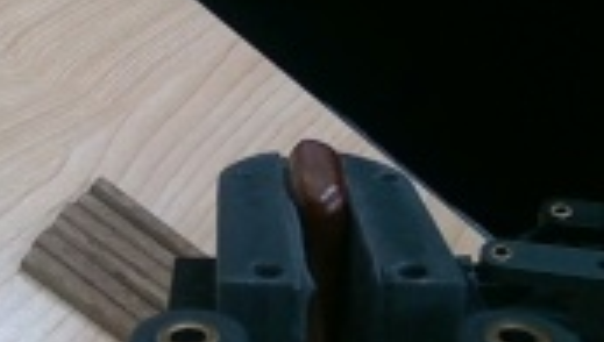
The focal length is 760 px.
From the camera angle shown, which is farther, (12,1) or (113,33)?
(113,33)

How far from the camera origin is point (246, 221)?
8.9 centimetres

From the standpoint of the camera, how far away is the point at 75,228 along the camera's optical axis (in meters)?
0.23

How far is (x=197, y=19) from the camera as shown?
1.153ft

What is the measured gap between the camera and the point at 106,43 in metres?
0.31

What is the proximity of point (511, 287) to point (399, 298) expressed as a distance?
115 millimetres

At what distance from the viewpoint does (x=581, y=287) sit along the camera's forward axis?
7.02 inches

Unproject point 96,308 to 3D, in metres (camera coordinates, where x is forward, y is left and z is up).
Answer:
(0.222, 0.062, -0.041)

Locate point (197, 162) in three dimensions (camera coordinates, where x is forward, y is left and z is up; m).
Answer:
(0.291, 0.041, 0.003)

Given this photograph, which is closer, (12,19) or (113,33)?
(12,19)

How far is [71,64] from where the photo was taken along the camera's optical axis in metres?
0.29

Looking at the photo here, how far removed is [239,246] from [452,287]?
0.02 m

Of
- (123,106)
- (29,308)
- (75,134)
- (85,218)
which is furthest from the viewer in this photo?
(123,106)

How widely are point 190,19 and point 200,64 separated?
0.099ft

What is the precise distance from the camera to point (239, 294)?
0.254ft

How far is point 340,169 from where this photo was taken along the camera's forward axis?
110 mm

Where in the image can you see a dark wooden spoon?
(319, 284)
